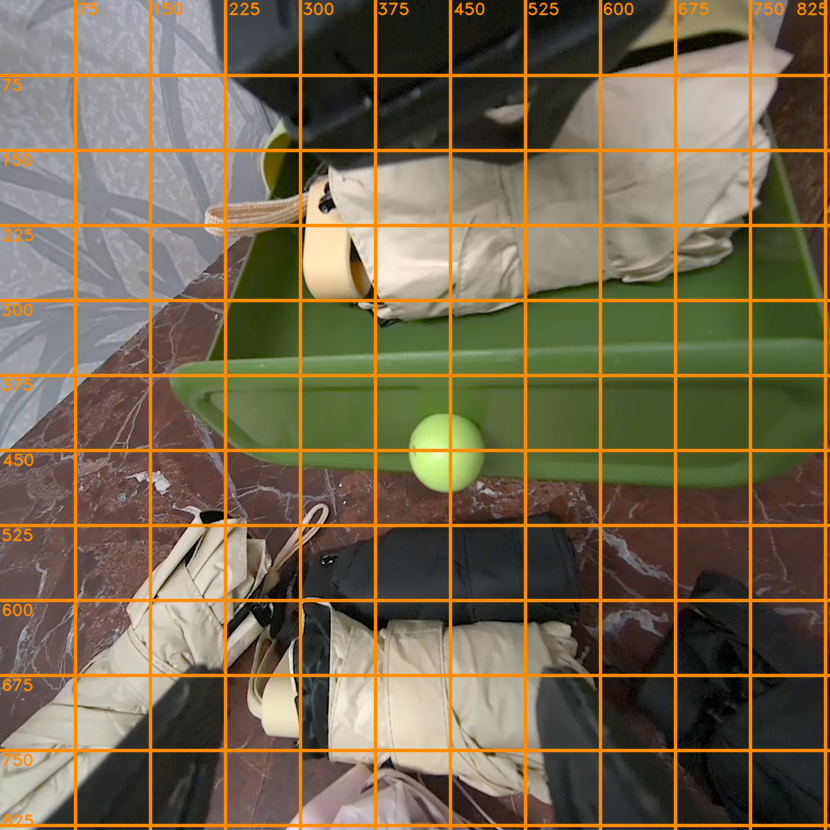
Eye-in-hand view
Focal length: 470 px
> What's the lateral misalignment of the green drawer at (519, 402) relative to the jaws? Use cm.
right: 3.7
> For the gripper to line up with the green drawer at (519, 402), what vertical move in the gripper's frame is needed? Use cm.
up: 3.6
